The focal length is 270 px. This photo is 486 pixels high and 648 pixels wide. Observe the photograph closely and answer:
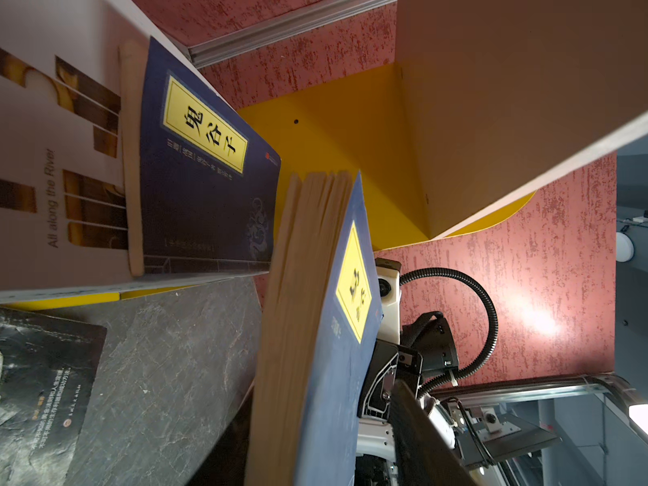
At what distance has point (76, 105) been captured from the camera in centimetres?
13.4

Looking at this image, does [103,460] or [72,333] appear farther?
[103,460]

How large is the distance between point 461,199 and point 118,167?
0.199 metres

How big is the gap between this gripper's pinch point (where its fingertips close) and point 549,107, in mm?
109

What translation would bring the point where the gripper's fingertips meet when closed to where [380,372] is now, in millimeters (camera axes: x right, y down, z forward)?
(50, 58, 151)

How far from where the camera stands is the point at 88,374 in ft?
0.964

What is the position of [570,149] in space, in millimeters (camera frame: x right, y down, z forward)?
(67, -24, 72)

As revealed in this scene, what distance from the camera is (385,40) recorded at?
0.639 meters

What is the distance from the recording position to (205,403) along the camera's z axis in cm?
49.0

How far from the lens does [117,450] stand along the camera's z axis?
0.331 meters

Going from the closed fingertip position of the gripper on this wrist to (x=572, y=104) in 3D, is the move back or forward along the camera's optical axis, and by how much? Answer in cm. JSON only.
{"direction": "back", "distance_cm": 2.6}

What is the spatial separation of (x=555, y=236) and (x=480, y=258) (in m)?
0.188

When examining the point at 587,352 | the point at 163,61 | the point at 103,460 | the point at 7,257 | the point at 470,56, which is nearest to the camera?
the point at 7,257

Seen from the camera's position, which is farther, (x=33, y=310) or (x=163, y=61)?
(x=33, y=310)

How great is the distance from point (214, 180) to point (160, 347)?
1.051 ft

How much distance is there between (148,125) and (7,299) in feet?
0.335

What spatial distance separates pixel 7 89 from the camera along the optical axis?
0.109 meters

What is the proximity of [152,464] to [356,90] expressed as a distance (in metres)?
0.519

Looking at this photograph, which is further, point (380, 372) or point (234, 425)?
point (380, 372)

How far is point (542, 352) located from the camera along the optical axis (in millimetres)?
769

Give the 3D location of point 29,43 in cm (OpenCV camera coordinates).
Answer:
(-12.5, -7.9, 11.9)

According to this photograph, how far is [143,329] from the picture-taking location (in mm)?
393

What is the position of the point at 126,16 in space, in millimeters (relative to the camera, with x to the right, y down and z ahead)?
(-121, -131, 170)

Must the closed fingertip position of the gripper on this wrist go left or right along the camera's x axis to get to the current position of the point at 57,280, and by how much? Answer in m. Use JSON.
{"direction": "left", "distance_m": 0.112}

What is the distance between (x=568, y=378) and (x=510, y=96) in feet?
3.342

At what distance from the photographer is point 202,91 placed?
0.198 meters

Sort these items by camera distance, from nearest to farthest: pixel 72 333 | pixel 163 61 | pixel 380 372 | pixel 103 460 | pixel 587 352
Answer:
pixel 163 61, pixel 380 372, pixel 72 333, pixel 103 460, pixel 587 352
